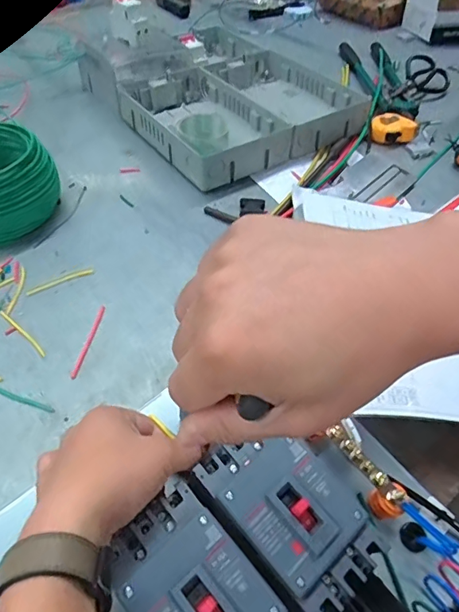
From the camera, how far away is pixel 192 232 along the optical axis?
65.4cm

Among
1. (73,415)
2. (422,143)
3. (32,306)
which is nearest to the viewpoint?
(73,415)

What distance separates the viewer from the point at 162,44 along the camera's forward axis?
90.0 centimetres

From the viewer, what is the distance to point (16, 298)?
22.62 inches

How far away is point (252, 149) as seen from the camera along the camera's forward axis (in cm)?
71.1

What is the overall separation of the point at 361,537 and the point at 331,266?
228 mm

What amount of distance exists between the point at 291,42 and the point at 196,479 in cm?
112.0

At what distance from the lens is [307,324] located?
0.184 m

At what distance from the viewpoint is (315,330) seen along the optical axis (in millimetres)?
184

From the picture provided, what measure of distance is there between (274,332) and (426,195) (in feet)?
2.081

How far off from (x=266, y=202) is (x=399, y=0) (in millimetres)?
853

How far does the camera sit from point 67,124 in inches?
33.63

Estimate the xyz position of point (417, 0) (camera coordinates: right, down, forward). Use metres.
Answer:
(0.453, -0.737, 1.109)

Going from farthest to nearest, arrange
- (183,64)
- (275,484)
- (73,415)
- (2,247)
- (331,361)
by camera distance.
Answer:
(183,64) > (2,247) > (73,415) > (275,484) > (331,361)

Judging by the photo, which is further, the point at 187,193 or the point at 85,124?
the point at 85,124

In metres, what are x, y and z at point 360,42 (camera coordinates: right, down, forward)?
(0.312, -0.627, 1.095)

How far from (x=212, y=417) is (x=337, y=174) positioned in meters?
0.613

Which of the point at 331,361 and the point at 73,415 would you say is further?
the point at 73,415

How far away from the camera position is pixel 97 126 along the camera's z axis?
0.854m

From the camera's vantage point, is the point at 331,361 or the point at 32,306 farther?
the point at 32,306

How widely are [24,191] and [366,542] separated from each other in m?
0.593

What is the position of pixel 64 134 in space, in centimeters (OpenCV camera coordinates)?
(-29.8, -31.1, 83.1)

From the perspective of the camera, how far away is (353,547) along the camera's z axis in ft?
1.059
